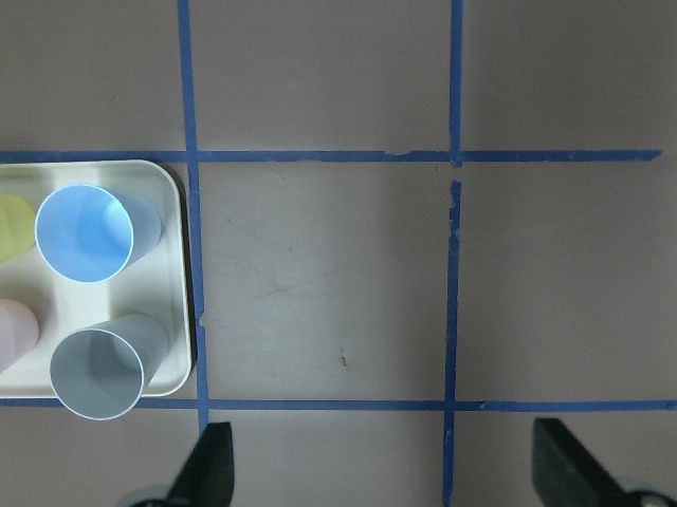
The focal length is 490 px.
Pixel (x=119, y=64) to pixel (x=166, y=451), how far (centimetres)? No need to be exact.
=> about 37cm
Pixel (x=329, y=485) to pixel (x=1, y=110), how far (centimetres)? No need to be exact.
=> about 48cm
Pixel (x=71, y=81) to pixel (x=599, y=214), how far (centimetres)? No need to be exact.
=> about 50cm
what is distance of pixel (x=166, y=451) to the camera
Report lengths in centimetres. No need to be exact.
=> about 49cm
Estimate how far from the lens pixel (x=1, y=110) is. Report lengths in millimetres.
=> about 446mm
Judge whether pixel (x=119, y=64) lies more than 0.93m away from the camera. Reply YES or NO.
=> NO
